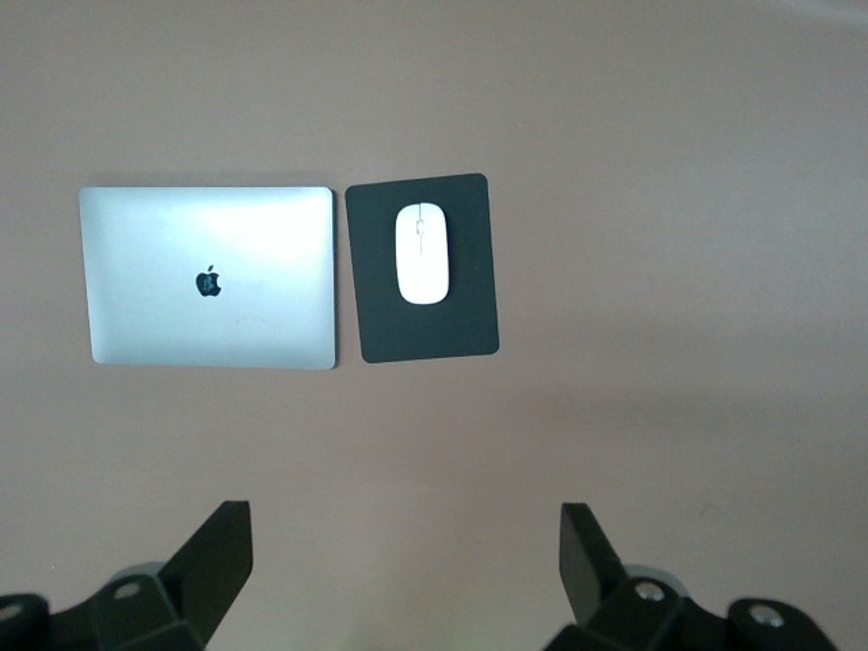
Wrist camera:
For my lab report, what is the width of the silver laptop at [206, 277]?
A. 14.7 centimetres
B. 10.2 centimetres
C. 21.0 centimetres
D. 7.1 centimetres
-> C
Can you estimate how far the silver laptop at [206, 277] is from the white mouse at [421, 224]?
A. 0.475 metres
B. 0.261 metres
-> B
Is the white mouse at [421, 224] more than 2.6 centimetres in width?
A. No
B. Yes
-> B
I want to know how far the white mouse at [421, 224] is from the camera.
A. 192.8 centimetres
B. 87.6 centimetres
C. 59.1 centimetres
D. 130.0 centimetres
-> C
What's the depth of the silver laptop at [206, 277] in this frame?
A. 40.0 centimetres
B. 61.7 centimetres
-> B
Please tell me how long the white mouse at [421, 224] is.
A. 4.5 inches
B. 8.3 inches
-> A
